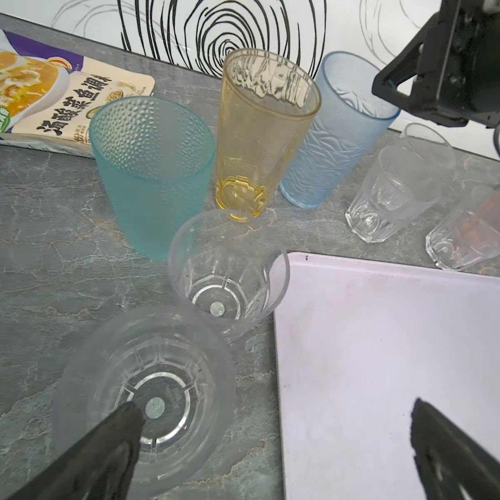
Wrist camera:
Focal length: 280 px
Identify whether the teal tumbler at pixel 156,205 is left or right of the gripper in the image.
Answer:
left
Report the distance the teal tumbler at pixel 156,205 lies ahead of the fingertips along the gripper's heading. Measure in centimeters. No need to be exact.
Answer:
13 cm
